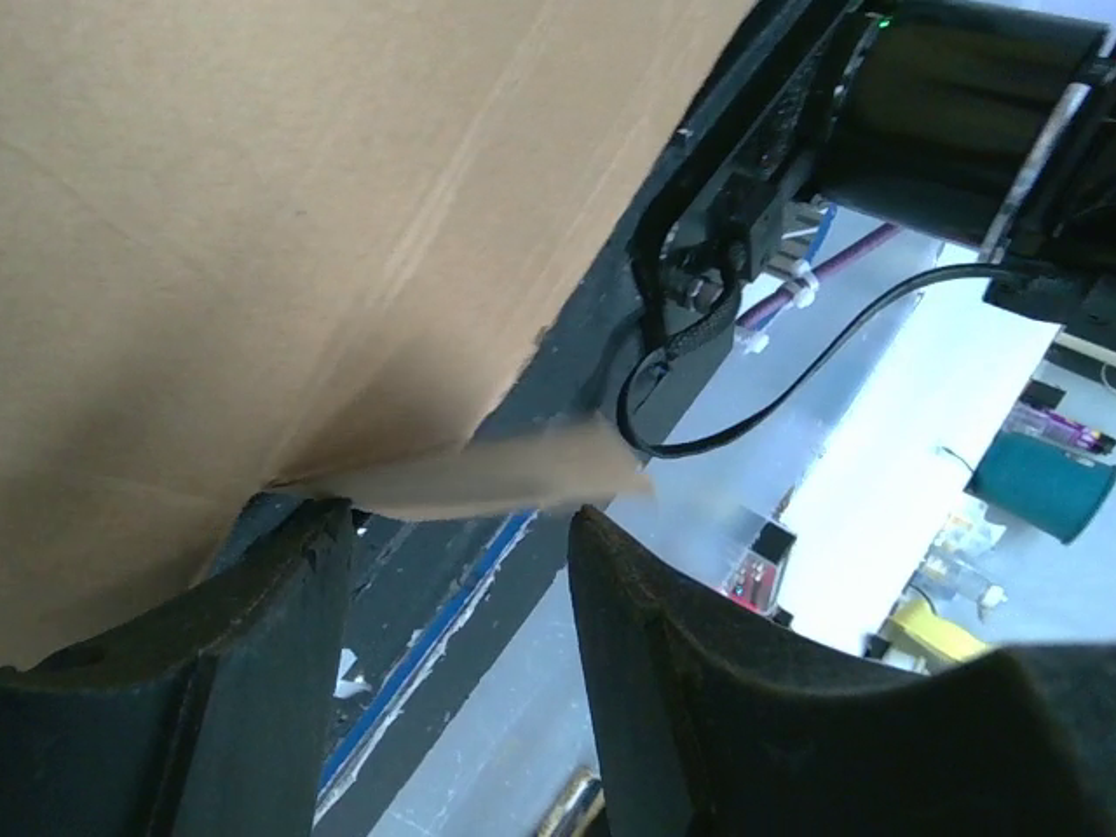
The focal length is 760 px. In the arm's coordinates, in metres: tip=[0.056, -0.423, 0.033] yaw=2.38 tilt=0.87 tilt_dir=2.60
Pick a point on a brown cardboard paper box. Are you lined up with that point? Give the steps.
Brown cardboard paper box: pixel (170, 244)
Spot straight below the gripper: (439, 504)
Offset right in the image ≈ -0.037 m
Offset up in the image ≈ 0.067 m
Image right, in the arm's axes = (cos(yaw), sin(yaw)) = (cos(2.38), sin(2.38)) = (-0.724, 0.690)
Image up, in the arm's axes = (-sin(yaw), cos(yaw)) = (-0.690, -0.724)
Move = offset right × image right + offset up × image up = -0.037 × (-0.724, 0.690) + 0.067 × (-0.690, -0.724) = (-0.019, -0.074) m
New position = tip + move = (0.056, -0.423) + (-0.019, -0.074) = (0.037, -0.497) m
Length of the move = √((-0.019)² + (-0.074)²) = 0.076 m
Lined up (within 0.02 m)? 0.076 ≥ 0.02, so no
